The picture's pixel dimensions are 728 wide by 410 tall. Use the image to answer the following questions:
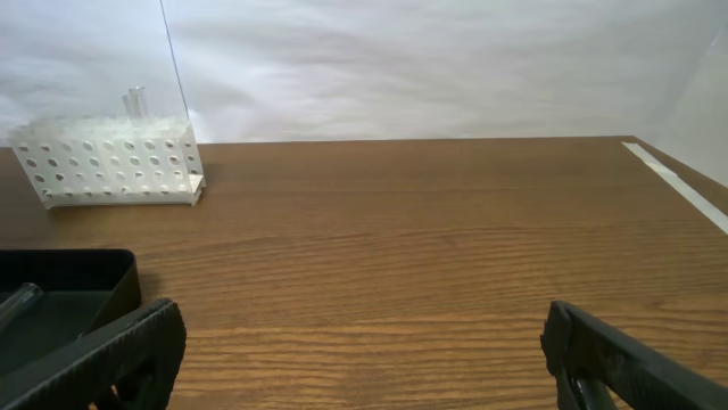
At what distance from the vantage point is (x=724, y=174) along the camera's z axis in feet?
1.77

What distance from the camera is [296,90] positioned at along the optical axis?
1.904ft

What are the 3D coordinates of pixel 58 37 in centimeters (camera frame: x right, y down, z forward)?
(-42.4, -24.0, 51.7)

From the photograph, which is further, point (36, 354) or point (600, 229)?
point (600, 229)

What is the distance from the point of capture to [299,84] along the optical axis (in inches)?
22.65

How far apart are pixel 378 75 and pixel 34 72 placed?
1.650ft

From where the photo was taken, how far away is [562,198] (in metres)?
0.48

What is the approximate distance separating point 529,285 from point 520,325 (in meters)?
0.05

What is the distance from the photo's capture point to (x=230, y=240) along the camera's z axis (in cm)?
40.2

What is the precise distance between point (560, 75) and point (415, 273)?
0.45 meters

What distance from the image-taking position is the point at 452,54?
0.56 meters

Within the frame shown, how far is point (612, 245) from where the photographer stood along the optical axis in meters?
0.40

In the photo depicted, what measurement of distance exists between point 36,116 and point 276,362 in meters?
0.59

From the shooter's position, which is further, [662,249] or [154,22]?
[154,22]

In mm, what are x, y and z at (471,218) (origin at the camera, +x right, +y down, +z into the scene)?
(129, 11, 440)

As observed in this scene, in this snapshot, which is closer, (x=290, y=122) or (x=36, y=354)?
(x=36, y=354)

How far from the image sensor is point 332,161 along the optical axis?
0.57m

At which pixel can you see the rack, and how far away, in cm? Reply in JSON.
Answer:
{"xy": [108, 171], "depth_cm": 43.3}
